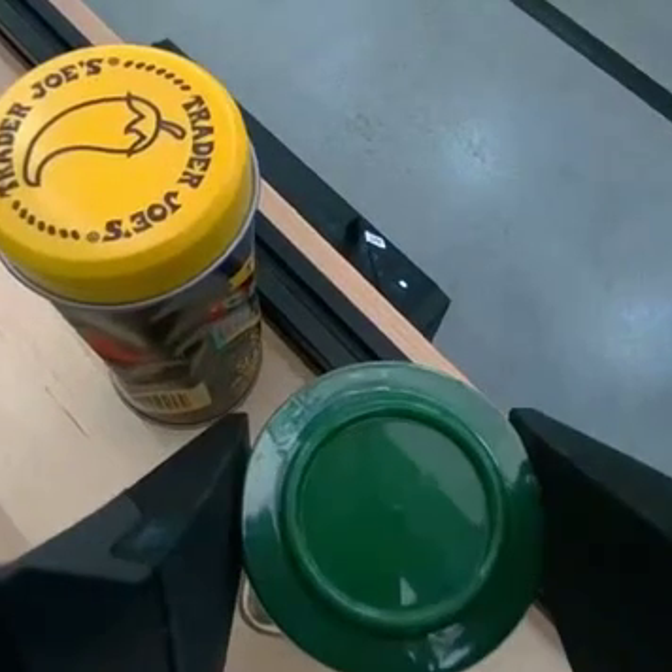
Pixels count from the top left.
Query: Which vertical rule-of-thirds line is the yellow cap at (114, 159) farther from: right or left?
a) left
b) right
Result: b
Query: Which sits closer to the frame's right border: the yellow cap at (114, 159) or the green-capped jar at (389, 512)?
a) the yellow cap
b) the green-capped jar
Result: b
